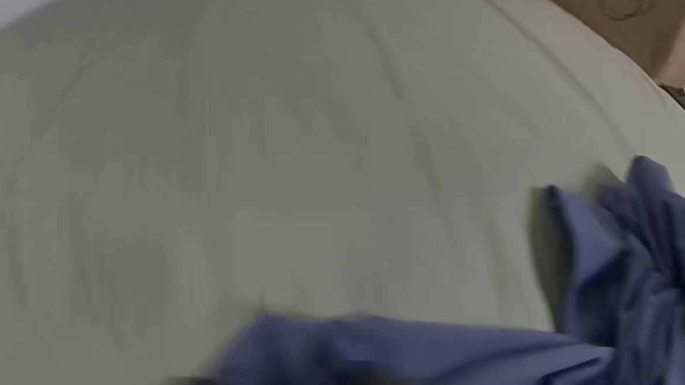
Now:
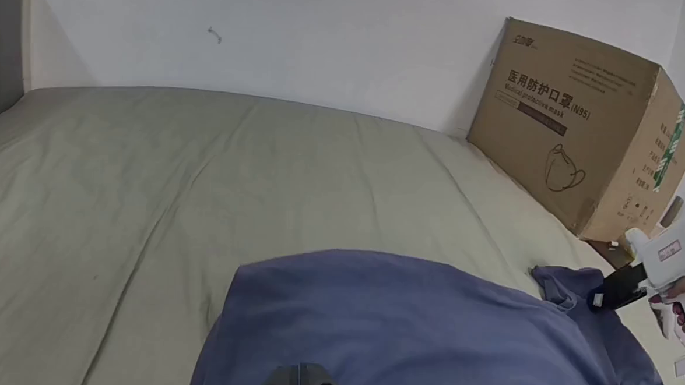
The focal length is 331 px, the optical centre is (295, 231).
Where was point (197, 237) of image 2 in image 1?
[27, 230]
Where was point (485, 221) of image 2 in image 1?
[557, 60]
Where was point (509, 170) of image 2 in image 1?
out of view
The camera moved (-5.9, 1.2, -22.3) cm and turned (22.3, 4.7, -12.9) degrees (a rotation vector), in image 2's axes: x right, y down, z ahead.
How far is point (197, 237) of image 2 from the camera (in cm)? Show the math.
In image 1: (27, 230)
Lens distortion: too large to triangulate
Estimated depth: about 35.6 cm
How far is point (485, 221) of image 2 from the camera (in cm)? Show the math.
In image 1: (557, 60)
Lens distortion: too large to triangulate
Estimated depth: about 55.1 cm
